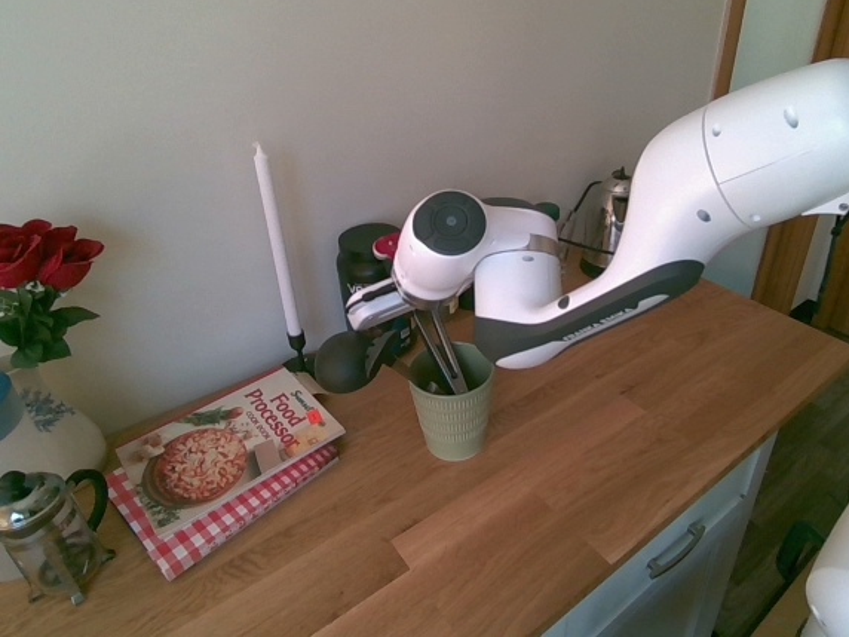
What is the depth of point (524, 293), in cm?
60.7
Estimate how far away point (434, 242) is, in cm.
57.3
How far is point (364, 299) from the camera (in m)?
0.698
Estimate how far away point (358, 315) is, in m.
0.723
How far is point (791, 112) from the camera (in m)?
0.405
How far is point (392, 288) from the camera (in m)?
0.710
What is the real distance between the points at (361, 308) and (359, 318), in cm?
1.6
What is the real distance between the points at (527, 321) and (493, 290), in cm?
5.3
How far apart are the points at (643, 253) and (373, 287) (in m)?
0.352
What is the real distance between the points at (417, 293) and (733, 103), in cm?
37.9
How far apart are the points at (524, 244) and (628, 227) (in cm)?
13.9
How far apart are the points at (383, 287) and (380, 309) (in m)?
0.032
